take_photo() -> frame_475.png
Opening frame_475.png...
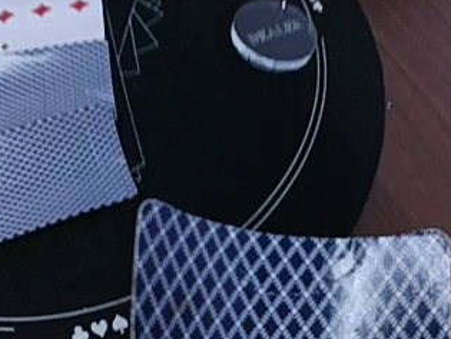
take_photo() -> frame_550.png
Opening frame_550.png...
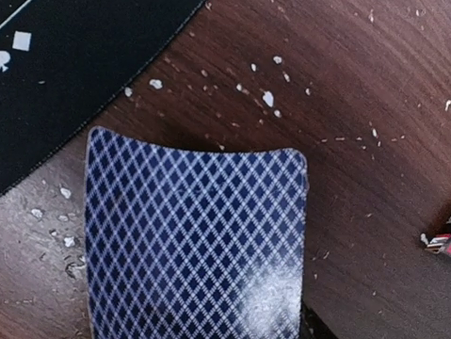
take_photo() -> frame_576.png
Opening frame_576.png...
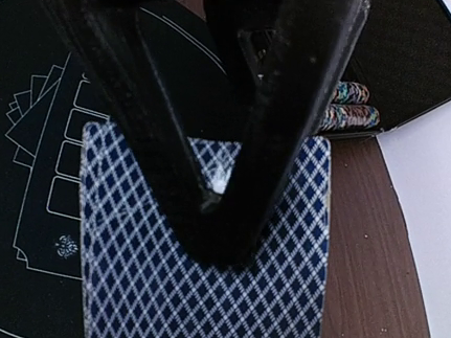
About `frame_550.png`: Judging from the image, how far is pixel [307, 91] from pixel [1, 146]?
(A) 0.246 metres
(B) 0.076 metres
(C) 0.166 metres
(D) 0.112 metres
D
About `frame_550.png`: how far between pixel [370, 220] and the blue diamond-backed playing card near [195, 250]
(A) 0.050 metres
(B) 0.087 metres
B
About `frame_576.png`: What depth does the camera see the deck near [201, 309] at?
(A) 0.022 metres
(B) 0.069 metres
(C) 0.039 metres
B
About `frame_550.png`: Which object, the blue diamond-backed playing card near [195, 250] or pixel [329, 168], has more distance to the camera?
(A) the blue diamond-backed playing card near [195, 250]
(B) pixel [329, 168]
B
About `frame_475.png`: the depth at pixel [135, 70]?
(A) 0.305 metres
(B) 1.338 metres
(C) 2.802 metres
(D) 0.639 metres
A
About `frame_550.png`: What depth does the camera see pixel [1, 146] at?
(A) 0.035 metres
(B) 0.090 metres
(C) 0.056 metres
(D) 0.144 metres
B
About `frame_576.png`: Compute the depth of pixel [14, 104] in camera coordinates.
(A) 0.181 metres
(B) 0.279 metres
B
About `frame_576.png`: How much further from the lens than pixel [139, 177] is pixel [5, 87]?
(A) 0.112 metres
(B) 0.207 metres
B
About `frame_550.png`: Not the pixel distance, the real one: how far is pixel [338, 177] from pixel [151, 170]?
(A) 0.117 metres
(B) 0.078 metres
B
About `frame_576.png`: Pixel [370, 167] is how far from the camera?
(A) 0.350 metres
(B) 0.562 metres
B
